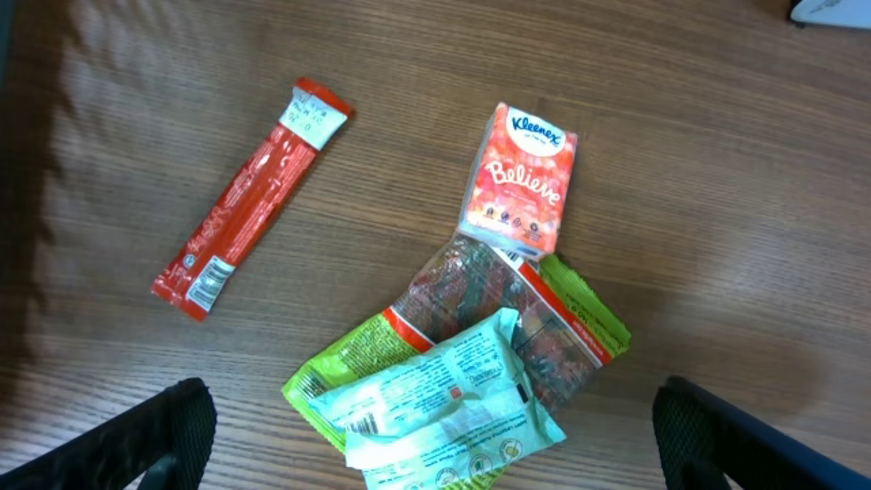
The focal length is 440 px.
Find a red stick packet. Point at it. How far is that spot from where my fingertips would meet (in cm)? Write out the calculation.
Where the fingertips would meet: at (433, 402), depth ≈ 9.5 cm
Red stick packet: at (188, 285), depth ≈ 25.1 cm
Forward = object depth - fingertip depth = 25.1 - 9.5 = 15.6 cm
Right of the fingertips ≈ -14.1 cm
Down from the fingertips ≈ -1.2 cm
Total distance = √(forward² + right² + down²) = √(15.6² + (-14.1)² + (-1.2)²) = 21.1 cm
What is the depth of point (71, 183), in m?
0.24
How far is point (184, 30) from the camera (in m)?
0.24
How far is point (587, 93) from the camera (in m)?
0.27
